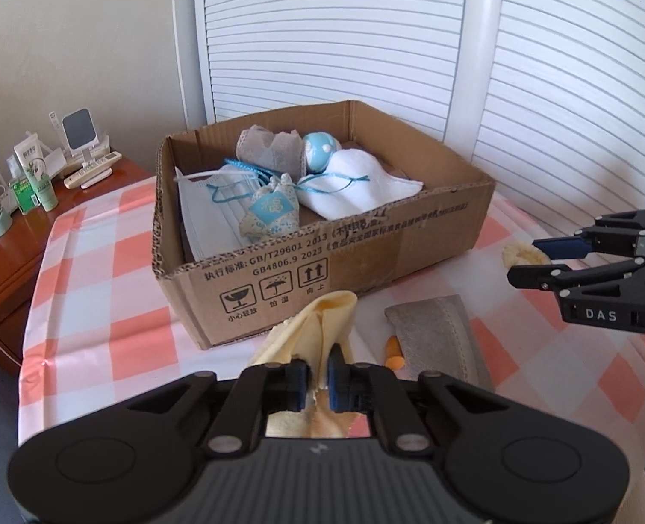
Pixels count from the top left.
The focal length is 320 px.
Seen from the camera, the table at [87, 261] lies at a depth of 0.270 m.
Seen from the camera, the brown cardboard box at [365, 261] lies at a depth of 0.216 m.
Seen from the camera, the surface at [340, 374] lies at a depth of 0.102 m.
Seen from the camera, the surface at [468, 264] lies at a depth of 0.271 m.
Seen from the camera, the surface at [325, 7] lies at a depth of 0.463 m.
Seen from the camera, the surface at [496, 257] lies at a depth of 0.277 m.
